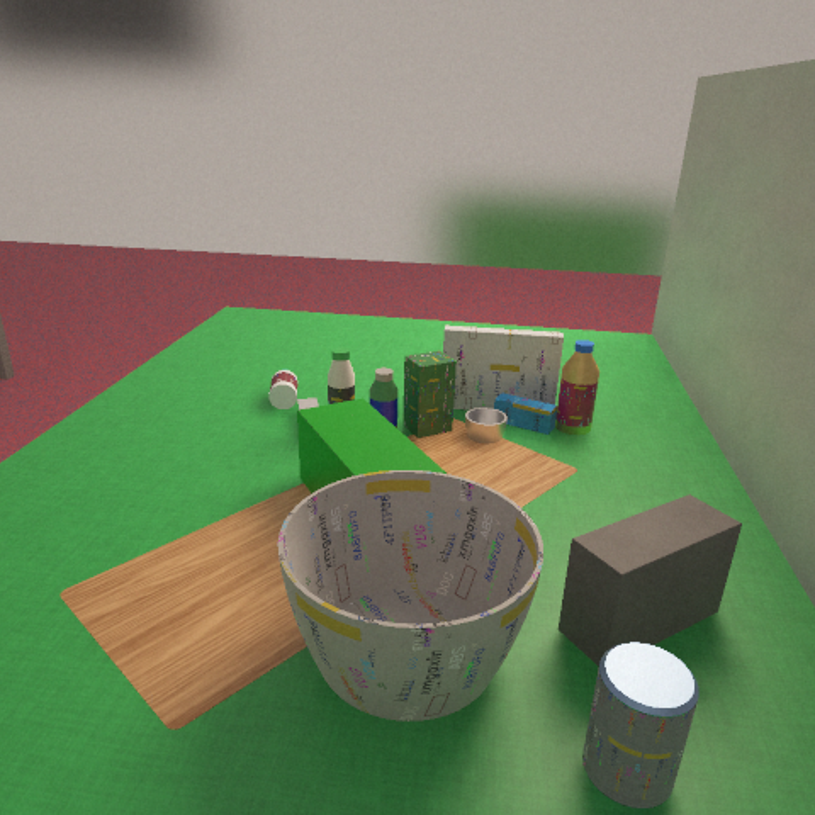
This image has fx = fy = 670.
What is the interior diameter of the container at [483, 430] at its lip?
2.4 in
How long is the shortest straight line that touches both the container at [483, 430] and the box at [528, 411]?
1.1 in
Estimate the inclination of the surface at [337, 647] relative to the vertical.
11°
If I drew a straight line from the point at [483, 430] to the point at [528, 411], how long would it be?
4.1 in
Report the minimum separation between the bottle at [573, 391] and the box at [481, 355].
0.7 in
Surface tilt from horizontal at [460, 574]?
72°
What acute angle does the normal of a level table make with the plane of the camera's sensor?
24°
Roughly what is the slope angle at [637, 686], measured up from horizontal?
0°
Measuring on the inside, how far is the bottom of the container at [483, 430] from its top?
1.3 in
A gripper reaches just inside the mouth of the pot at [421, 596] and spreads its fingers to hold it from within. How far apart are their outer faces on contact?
9.4 in
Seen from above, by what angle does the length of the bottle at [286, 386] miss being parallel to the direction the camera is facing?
8°
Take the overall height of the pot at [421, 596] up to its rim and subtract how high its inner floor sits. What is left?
5.4 in
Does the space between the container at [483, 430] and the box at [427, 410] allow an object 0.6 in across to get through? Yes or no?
yes
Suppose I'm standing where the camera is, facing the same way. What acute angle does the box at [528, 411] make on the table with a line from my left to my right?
30°
